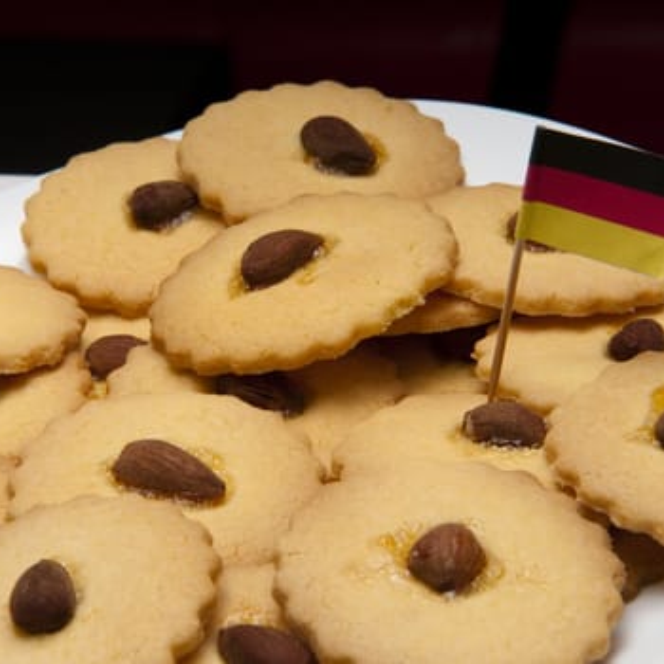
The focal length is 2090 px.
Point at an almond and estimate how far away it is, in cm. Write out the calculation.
Position in the image: (166, 471)
Endpoints: (118, 458), (224, 490)
Apparent size = √((224 − 118)² + (490 − 458)²) = 111 px
Actual size ≈ 2.2 cm
Distance from the camera = focal length × actual size ÷ apparent size = 2090 × 2.2 ÷ 111 = 41.4 cm
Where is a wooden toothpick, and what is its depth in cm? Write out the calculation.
Position in the image: (505, 317)
Endpoints: (490, 403), (520, 238)
Apparent size = √((520 − 490)² + (403 − 238)²) = 168 px
Actual size ≈ 3.5 cm
Distance from the camera = focal length × actual size ÷ apparent size = 2090 × 3.5 ÷ 168 = 43.5 cm
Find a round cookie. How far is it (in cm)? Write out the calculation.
Position in the image: (202, 439)
Endpoints: (27, 446), (319, 480)
Apparent size = √((319 − 27)² + (480 − 446)²) = 294 px
Actual size ≈ 6.0 cm
Distance from the camera = focal length × actual size ÷ apparent size = 2090 × 6.0 ÷ 294 = 42.7 cm
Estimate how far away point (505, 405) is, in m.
0.43
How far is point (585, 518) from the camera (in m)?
0.40
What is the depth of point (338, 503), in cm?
40.4
